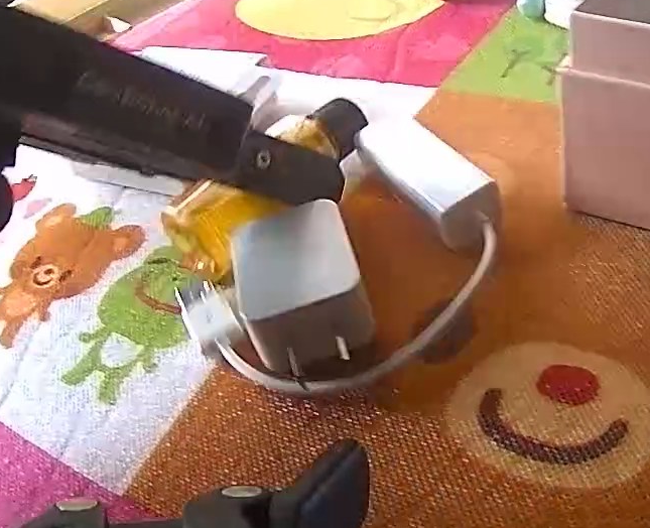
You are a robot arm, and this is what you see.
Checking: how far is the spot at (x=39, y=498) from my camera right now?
Looks like 19.8 centimeters.

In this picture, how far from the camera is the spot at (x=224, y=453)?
The depth is 19.6 centimeters.

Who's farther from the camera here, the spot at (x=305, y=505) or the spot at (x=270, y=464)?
The spot at (x=270, y=464) sits farther back.

